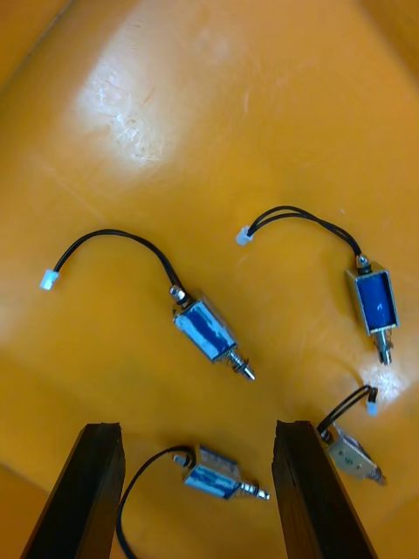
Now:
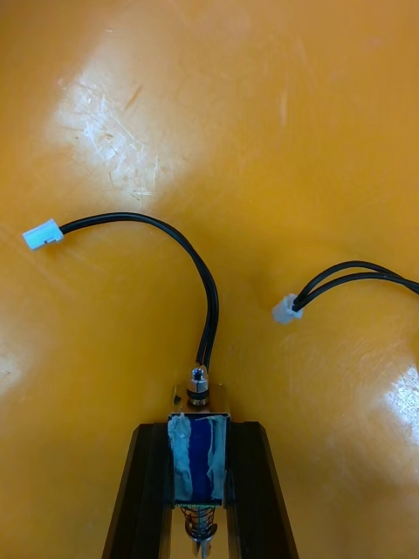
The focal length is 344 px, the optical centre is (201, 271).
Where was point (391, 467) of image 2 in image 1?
[309, 338]
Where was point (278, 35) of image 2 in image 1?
[243, 55]
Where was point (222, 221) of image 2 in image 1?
[205, 178]
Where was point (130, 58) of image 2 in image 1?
[147, 68]
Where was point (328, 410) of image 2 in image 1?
[270, 301]
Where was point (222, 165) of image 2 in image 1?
[205, 141]
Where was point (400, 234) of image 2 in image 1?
[318, 189]
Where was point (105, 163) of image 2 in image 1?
[130, 139]
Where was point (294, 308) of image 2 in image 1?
[248, 234]
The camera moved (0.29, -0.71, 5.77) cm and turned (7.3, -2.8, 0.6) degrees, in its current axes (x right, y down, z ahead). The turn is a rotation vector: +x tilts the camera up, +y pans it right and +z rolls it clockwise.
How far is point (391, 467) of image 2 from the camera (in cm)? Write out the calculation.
In image 1: (309, 338)
Lens distortion: small
With the camera's turn undone = (309, 338) rotated by (-7.3, 2.8, -0.6) degrees = (333, 385)
Parallax in y = 385 − 467 = -82 px
Pixels from centre = 385 − 271 = 114 px
Depth = (focal length × move down − pixels from centre × move ahead) ÷ parallax = (344 × (-0.71) − 114 × 5.77) ÷ (-82) = (-244.24 − 657.78) ÷ (-82) = -902.02 ÷ (-82) = 11.0 cm
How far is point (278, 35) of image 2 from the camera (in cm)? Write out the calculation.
In image 1: (243, 55)
Lens distortion: small
With the camera's turn undone = (243, 55) rotated by (-7.3, 2.8, -0.6) degrees = (255, 110)
Parallax in y = 110 − 35 = 75 px
Pixels from centre = 110 − 271 = -161 px
Depth = (focal length × move down − pixels from centre × move ahead) ÷ parallax = (344 × (-0.71) − (-161) × 5.77) ÷ 75 = (-244.24 − (-928.97)) ÷ 75 = 684.73 ÷ 75 = 9.1 cm
